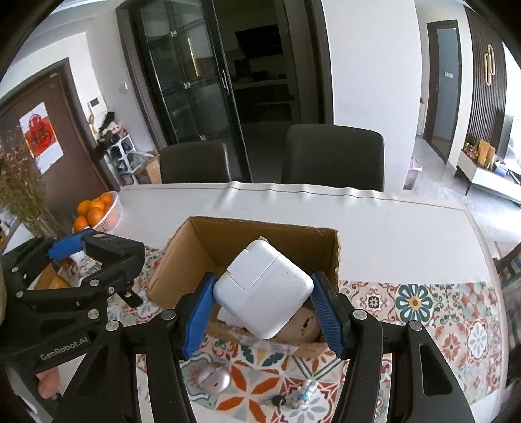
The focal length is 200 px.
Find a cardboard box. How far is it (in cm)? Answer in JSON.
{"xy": [205, 244], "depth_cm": 35.9}
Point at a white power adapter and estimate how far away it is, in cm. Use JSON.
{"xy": [261, 288], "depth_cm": 10.0}
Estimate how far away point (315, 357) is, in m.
0.251
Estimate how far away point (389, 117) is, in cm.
98.3
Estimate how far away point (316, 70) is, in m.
1.044
